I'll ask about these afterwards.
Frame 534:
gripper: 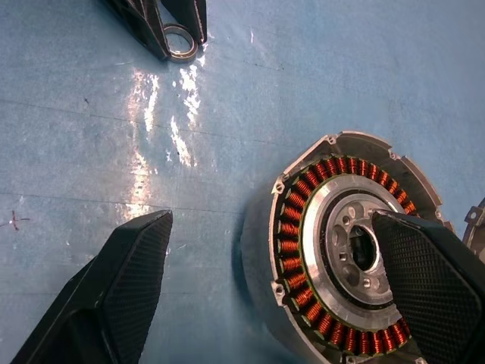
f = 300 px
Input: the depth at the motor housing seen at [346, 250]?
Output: 0.118 m
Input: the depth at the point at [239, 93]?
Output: 0.168 m
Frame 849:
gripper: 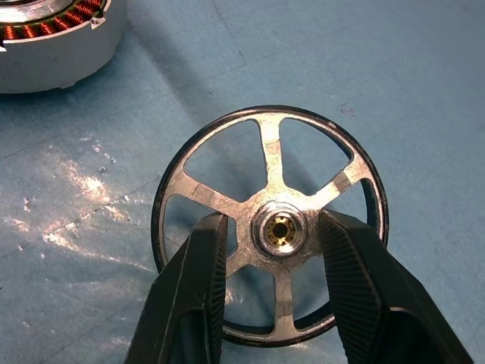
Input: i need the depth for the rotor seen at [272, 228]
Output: 0.097 m
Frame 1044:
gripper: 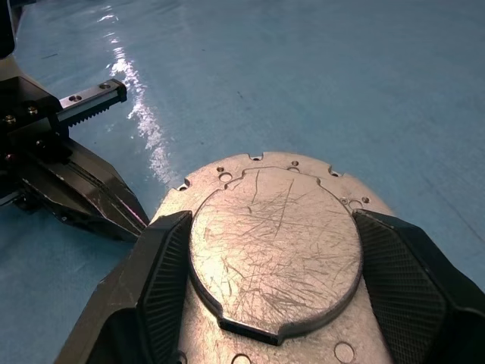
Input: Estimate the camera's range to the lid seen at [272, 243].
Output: 0.092 m
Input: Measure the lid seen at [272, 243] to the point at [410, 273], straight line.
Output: 0.038 m
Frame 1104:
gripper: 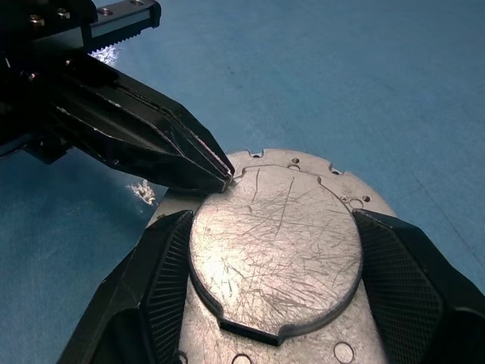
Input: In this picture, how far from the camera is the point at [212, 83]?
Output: 0.212 m
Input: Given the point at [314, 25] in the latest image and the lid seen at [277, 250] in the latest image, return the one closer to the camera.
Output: The lid seen at [277, 250] in the latest image
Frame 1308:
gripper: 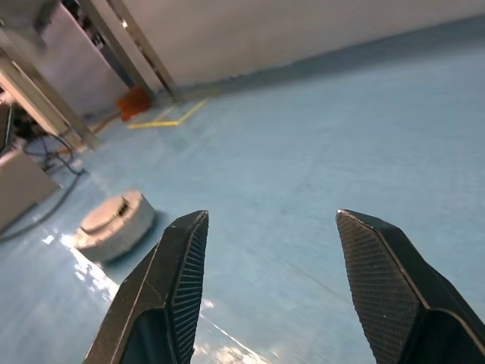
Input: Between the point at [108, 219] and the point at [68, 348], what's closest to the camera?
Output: The point at [68, 348]
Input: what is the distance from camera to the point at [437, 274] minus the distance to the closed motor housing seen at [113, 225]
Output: -0.252 m
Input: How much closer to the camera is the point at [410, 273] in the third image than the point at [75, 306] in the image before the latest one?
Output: 0.049 m
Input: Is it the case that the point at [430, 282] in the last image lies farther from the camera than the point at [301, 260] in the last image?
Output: Nope
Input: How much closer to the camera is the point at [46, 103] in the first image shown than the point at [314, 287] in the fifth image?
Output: 0.083 m
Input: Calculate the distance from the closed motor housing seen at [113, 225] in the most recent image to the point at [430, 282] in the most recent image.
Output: 0.311 m
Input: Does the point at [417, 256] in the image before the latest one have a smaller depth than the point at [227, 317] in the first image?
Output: Yep
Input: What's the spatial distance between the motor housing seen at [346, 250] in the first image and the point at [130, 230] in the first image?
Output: 0.082 m
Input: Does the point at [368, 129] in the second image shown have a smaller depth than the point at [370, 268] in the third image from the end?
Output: Nope
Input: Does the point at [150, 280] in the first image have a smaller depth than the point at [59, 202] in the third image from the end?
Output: Yep
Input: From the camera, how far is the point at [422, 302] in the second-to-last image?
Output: 0.064 m
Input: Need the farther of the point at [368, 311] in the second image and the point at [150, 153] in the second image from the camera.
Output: The point at [150, 153] in the second image
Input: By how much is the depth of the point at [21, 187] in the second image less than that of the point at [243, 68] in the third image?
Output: 0.175 m
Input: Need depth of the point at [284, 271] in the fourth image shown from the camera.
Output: 0.085 m
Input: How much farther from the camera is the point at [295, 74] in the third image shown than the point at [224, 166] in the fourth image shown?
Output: 0.169 m
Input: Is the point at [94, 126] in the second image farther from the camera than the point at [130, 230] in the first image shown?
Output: Yep
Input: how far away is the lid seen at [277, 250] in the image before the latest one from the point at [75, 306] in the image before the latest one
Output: 0.089 m
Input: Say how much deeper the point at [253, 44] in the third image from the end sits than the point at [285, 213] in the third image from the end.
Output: 0.221 m
